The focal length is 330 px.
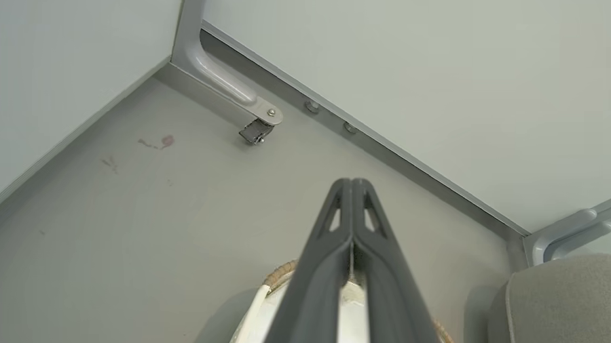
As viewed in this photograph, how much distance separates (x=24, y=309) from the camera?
0.390 metres

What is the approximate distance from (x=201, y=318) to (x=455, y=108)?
22.30 inches

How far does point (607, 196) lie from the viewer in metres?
0.655

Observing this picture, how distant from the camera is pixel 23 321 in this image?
1.261 feet

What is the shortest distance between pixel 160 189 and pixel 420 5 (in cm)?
50.4

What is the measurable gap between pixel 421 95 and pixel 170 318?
55.8 cm

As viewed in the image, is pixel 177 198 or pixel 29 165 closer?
pixel 29 165

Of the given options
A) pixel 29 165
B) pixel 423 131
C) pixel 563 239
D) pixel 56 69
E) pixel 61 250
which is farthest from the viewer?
pixel 563 239

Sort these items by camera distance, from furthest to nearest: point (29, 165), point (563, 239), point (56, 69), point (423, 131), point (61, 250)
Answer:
point (563, 239) → point (423, 131) → point (61, 250) → point (29, 165) → point (56, 69)

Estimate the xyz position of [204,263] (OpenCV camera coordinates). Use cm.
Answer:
(-14.6, 13.4, 49.8)

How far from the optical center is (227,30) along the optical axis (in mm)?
655

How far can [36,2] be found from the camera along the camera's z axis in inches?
10.47

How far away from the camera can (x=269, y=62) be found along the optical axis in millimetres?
681

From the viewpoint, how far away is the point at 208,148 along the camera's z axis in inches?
23.93

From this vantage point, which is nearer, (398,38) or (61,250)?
(61,250)

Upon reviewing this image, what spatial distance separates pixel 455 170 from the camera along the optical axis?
2.397ft

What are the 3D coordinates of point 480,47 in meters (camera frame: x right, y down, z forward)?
(0.299, -0.214, 0.531)

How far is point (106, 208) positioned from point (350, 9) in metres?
0.487

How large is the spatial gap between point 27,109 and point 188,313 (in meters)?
0.298

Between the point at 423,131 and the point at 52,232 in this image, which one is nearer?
the point at 52,232

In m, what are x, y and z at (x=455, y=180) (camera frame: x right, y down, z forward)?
(0.356, 0.021, 0.752)

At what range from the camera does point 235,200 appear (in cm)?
57.5

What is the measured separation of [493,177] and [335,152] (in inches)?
14.50
